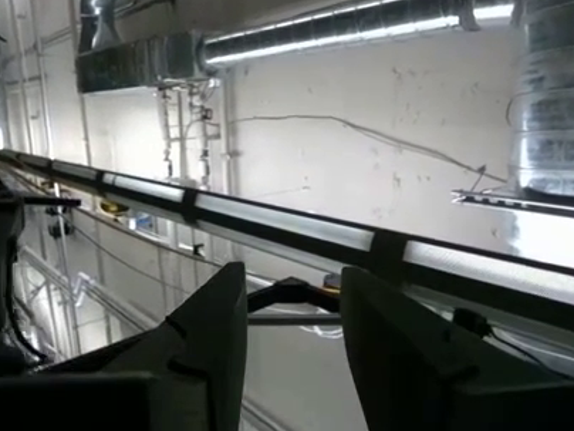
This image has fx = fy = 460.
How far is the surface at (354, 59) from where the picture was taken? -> Approx. 2505 mm.
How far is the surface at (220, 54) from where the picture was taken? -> Approx. 2937 mm.
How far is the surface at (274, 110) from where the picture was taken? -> Approx. 2986 mm.
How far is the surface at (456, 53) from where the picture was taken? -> Approx. 2118 mm.
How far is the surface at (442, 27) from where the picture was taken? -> Approx. 1874 mm.
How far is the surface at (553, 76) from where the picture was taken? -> Approx. 1434 mm.
